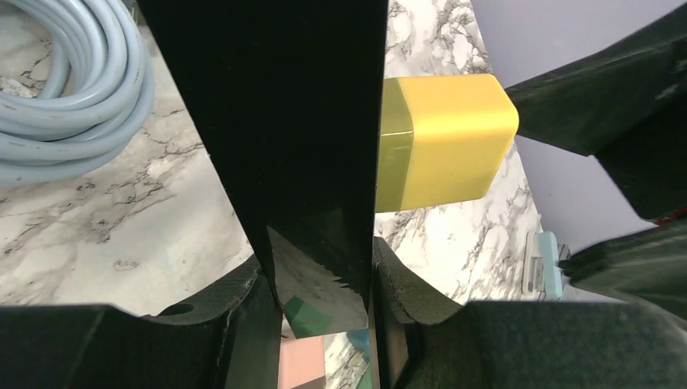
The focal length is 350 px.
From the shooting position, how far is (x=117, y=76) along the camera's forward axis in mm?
156

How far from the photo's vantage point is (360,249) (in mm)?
94

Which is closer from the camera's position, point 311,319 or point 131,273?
point 311,319

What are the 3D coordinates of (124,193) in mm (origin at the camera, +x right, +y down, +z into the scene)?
(-130, -3, 202)

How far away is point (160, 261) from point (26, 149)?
10.0 centimetres

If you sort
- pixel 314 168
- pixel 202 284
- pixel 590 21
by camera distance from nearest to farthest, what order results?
pixel 314 168, pixel 202 284, pixel 590 21

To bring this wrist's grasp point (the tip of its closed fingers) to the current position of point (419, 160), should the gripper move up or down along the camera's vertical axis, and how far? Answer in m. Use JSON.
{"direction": "up", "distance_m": 0.030}

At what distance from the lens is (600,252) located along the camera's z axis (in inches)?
3.50

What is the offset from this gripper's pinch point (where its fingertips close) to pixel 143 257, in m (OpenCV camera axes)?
(-0.114, 0.016, 0.058)

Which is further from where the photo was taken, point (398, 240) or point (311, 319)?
point (398, 240)

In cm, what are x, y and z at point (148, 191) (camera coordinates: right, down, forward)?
(-12.0, -0.4, 21.1)

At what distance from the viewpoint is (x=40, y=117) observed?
0.132 m

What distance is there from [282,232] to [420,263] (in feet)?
1.061

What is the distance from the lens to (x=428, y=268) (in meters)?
0.396

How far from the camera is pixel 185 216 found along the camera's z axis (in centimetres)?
22.5

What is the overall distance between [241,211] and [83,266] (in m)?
0.166

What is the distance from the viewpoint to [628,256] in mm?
87

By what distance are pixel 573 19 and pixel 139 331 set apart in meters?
0.598

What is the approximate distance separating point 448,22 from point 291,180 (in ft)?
1.525

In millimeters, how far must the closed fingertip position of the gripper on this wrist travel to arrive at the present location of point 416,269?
252

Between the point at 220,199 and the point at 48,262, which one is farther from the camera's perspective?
the point at 220,199

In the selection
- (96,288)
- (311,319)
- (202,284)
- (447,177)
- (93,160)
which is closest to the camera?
(447,177)

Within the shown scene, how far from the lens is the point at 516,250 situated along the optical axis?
554mm

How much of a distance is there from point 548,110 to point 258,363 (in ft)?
0.434

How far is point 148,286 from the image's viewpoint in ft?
0.684

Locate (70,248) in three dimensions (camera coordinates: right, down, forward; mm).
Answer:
(-147, 26, 185)

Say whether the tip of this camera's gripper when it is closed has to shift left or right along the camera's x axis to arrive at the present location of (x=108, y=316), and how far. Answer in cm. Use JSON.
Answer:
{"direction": "left", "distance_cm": 2.0}
